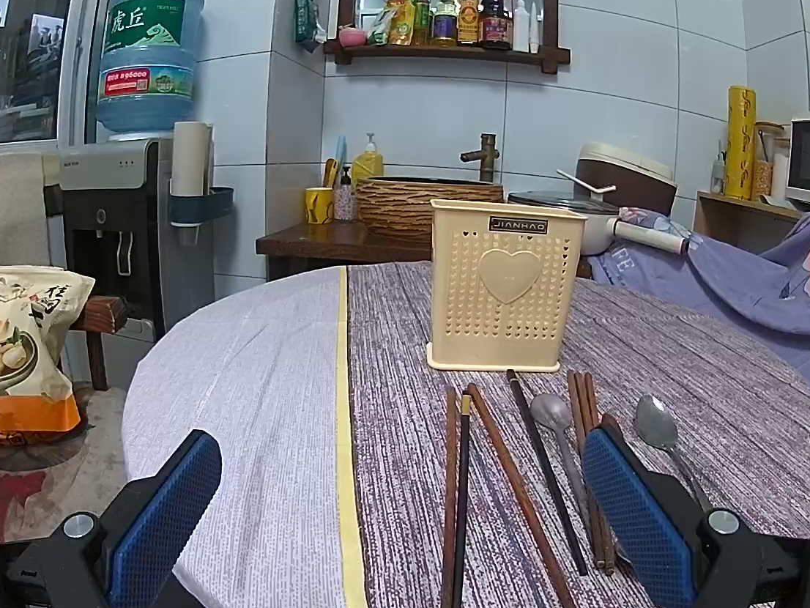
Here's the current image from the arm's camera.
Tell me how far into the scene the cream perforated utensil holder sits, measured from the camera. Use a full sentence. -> Relative to the camera, the cream perforated utensil holder sits at a depth of 15.4 in.
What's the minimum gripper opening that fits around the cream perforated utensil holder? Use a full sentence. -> The real-world width of the cream perforated utensil holder is close to 5.2 in.
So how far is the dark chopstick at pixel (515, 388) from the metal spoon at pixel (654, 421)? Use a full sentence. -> The actual distance between the dark chopstick at pixel (515, 388) and the metal spoon at pixel (654, 421) is close to 5.0 in.
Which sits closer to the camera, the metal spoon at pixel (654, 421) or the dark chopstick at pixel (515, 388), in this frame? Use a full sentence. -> In the comparison between the metal spoon at pixel (654, 421) and the dark chopstick at pixel (515, 388), the closer to the camera is the metal spoon.
